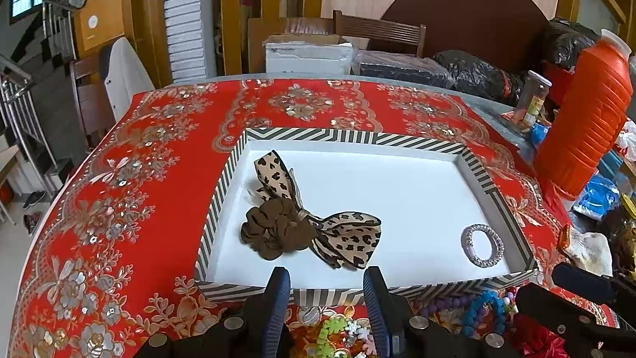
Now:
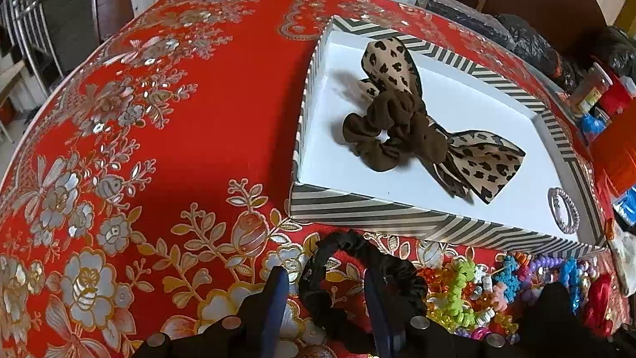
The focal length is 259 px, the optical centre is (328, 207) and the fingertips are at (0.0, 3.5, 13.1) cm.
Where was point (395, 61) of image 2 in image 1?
[273, 171]
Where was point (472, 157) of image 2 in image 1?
[341, 234]
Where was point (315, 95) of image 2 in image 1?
[229, 207]
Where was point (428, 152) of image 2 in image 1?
[292, 245]
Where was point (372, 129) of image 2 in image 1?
[252, 234]
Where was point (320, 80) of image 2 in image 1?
[234, 192]
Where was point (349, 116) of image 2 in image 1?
[243, 225]
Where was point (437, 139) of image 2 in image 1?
[298, 233]
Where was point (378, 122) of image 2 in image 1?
[253, 229]
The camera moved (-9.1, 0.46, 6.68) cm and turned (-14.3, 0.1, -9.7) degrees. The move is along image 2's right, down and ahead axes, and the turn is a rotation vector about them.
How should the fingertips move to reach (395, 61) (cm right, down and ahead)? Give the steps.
In image 1: (273, 171)
Lens distortion: too large to triangulate
Estimated depth ≈ 16.3 cm
Right of the camera ≈ 4.9 cm
Down from the camera ≈ -10.7 cm
Offset = (right, down, depth) − fingertips = (4.9, -10.7, 16.3) − (0.0, 3.5, 13.1) = (4.9, -14.2, 3.2) cm
Would the fingertips close on that exact spot? no
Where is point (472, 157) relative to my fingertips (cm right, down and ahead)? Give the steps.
In image 1: (341, 234)
Lens distortion: too large to triangulate
Estimated depth ≈ 16.7 cm
Right of the camera ≈ 10.7 cm
Down from the camera ≈ -3.7 cm
Offset = (right, down, depth) − fingertips = (10.7, -3.7, 16.7) − (0.0, 3.5, 13.1) = (10.7, -7.2, 3.6) cm
Would the fingertips close on that exact spot? no
